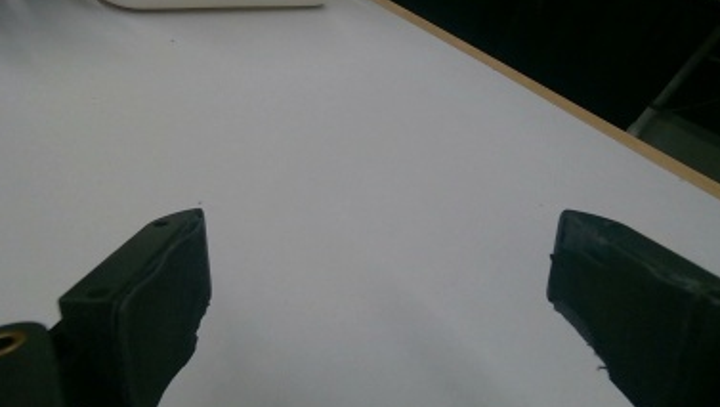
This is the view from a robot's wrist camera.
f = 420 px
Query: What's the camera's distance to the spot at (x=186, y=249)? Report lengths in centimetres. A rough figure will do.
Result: 8 cm
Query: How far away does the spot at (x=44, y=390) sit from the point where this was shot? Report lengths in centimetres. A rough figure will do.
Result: 5 cm
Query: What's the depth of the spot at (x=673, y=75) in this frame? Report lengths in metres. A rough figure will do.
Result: 1.37 m
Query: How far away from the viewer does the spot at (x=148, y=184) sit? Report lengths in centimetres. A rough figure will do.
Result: 20 cm
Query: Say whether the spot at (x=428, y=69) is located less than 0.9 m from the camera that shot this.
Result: yes
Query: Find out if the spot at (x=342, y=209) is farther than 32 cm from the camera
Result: no
